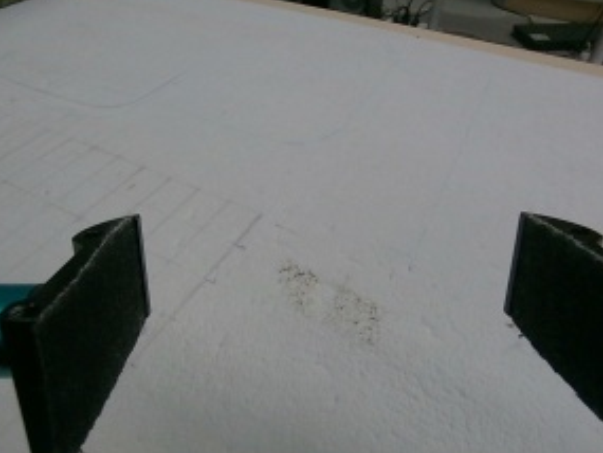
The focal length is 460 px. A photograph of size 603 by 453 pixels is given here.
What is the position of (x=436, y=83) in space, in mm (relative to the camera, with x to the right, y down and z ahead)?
(98, -104, 339)

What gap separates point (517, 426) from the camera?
0.161 meters

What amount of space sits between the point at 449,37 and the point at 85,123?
322 millimetres

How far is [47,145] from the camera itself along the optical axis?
0.879ft

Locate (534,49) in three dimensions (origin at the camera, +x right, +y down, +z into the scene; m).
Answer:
(0.965, -0.735, 1.943)

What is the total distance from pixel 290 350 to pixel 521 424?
84 mm

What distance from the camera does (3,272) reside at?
7.81 inches

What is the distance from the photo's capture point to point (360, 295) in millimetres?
199

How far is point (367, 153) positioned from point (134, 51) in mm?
219

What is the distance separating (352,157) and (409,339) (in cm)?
12.1

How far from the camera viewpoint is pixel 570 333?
0.085 meters

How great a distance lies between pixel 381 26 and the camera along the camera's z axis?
42.2 centimetres

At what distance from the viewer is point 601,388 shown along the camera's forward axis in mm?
77

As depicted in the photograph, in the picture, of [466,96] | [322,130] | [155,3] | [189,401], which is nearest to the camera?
[189,401]

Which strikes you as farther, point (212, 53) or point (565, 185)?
point (212, 53)

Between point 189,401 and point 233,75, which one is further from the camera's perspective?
point 233,75

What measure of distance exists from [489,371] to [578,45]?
2.185m

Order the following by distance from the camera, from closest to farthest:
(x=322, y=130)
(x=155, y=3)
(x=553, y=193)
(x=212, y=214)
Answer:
(x=212, y=214) → (x=553, y=193) → (x=322, y=130) → (x=155, y=3)

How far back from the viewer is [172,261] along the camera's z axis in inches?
8.17

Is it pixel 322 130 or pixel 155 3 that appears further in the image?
pixel 155 3

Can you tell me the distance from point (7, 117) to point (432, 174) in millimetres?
270

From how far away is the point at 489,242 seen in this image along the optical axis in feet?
0.737

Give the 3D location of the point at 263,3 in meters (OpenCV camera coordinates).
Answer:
(-0.038, -0.223, 0.455)
